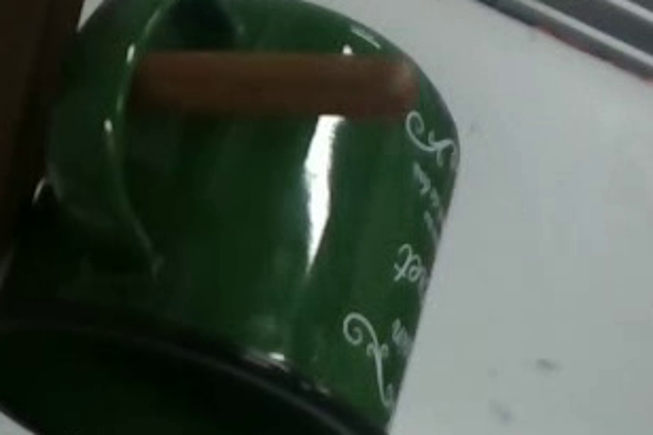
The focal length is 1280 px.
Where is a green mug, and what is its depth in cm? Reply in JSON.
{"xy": [198, 312], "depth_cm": 22.0}
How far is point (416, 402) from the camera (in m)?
0.562
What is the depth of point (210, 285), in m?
0.222
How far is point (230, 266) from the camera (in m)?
0.224
